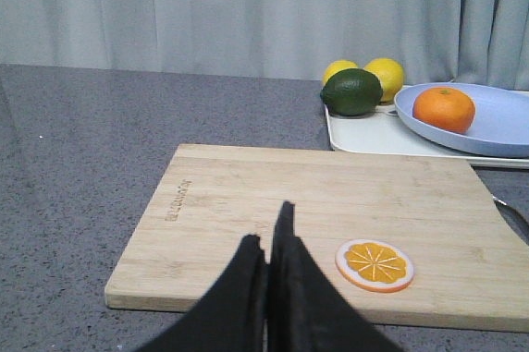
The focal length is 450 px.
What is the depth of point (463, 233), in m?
0.392
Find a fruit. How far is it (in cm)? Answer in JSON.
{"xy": [352, 92], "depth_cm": 62.5}
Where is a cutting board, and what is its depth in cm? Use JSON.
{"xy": [480, 278], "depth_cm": 34.2}
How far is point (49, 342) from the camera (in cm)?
29.4
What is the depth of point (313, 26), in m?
0.773
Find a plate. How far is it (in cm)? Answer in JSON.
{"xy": [514, 125], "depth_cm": 65.3}
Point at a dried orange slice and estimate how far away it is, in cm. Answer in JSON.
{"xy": [373, 264], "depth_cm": 34.5}
